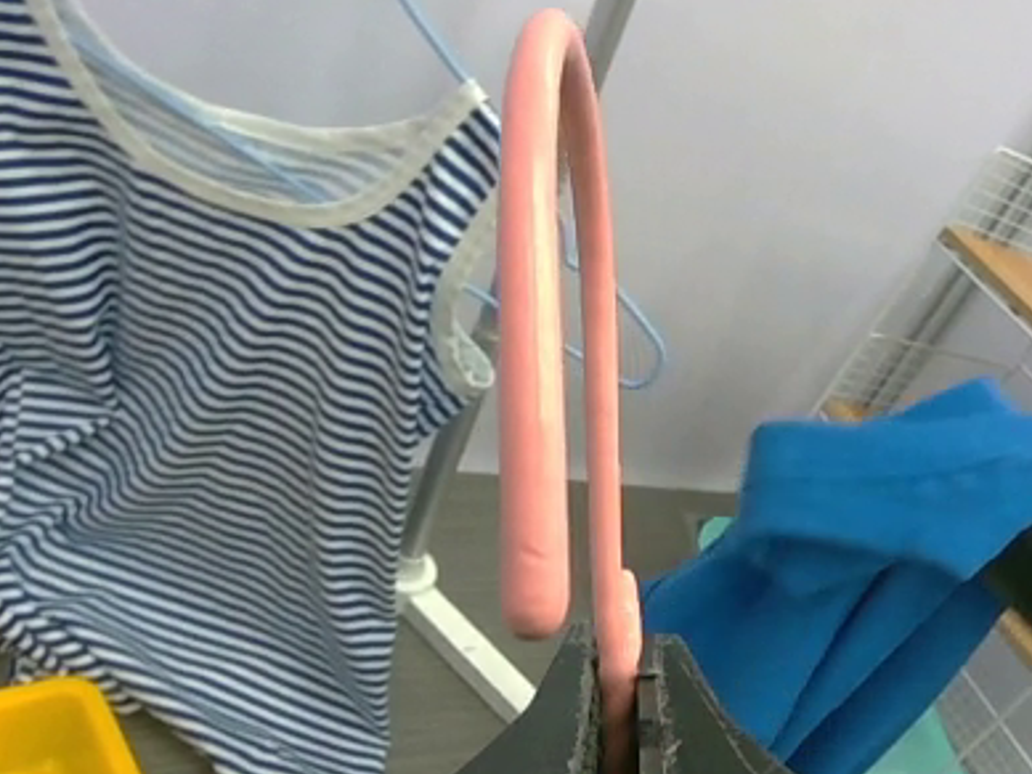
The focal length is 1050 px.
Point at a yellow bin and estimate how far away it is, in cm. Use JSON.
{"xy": [33, 754], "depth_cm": 59.2}
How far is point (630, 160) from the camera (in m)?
0.854
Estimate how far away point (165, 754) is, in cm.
64.8
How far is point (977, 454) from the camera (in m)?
0.361
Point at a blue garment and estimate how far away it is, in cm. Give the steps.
Position in the image: (837, 608)
Endpoints: (748, 459), (981, 639)
Size in pixels = √((981 − 748)² + (639 − 459)²) = 294 px
Actual size ≈ 11.4 cm
Depth = focal length × actual size ÷ size in pixels = 1050 × 11.4 ÷ 294 = 40.7 cm
